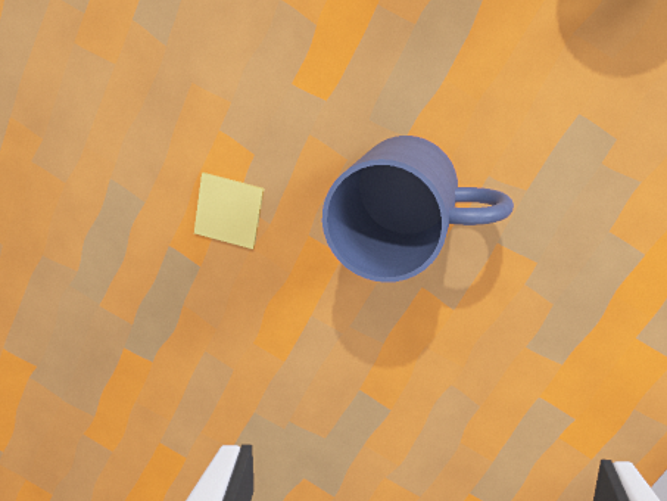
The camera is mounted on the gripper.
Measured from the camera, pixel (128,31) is 0.479m away.
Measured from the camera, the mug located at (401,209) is 0.466m away.
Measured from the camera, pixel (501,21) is 0.417m away.
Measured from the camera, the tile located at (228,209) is 0.498m away.
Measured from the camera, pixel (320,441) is 0.544m away.
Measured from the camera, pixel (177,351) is 0.549m away.
